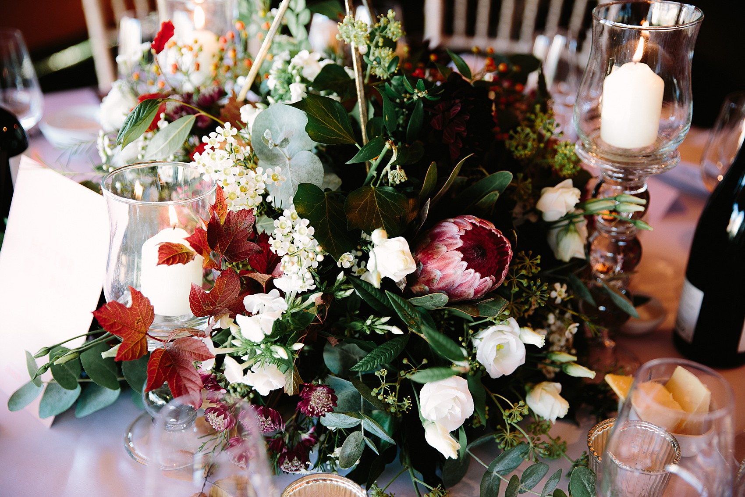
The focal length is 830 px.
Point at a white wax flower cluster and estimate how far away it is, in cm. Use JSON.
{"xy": [234, 169], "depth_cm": 72.2}
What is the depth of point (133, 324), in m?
0.68
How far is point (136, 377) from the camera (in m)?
0.80
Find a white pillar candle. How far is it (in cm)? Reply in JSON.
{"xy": [168, 277], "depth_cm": 73.2}
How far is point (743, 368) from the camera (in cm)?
91.2
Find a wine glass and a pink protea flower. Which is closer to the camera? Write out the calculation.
Wine glass: at (672, 434), depth ~ 60.5 cm
Pink protea flower: at (461, 259), depth ~ 69.7 cm
Comparison: 60.5 < 69.7
Closer to the camera: wine glass
